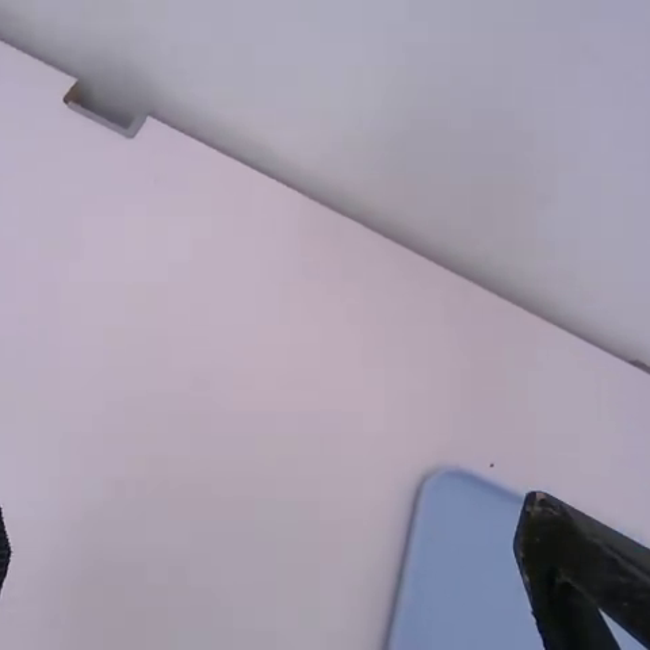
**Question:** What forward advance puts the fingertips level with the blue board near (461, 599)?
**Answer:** Roughly 18.5 centimeters ahead of the tips.

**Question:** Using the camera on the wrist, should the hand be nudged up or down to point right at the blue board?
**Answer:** Shift down, then it points at the blue board.

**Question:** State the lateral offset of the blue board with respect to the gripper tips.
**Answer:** Something like 14.4 centimeters right.

